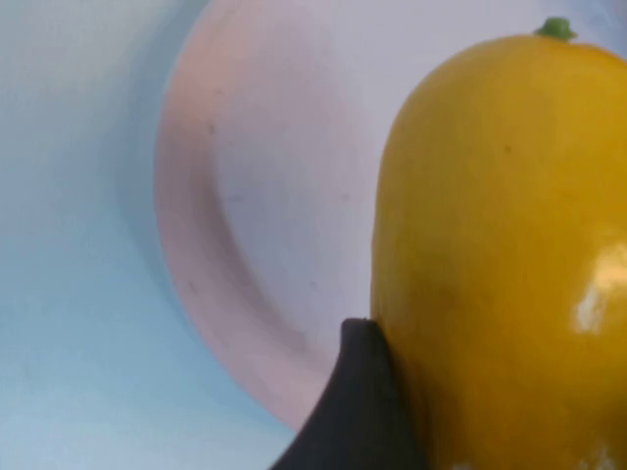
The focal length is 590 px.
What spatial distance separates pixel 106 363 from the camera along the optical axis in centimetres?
25.0

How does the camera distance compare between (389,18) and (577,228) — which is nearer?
(577,228)

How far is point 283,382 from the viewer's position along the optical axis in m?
0.231

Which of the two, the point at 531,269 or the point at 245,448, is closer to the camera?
the point at 531,269

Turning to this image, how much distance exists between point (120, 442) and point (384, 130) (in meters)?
0.174

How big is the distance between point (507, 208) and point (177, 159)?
153 mm

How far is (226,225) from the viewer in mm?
220

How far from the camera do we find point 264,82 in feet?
0.677

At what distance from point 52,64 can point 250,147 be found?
0.273 feet

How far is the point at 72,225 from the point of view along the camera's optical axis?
23.9 cm

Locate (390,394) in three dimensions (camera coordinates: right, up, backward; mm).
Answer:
(11, -22, -84)

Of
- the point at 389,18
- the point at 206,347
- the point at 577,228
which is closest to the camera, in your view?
the point at 577,228

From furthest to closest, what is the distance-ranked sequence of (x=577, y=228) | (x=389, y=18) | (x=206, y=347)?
1. (x=206, y=347)
2. (x=389, y=18)
3. (x=577, y=228)

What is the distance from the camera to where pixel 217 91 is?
0.208 m

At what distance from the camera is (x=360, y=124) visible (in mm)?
203

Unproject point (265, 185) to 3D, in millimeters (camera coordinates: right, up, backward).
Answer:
(-16, 21, -215)

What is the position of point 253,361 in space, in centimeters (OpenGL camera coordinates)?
(-2.2, -4.6, -22.9)

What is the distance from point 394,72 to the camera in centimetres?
19.7

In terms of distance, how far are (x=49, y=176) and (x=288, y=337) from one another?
114mm

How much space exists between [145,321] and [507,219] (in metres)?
0.190

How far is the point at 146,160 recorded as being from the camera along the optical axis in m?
0.226

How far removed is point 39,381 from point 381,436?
0.229 m

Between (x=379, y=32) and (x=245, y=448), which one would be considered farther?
(x=245, y=448)
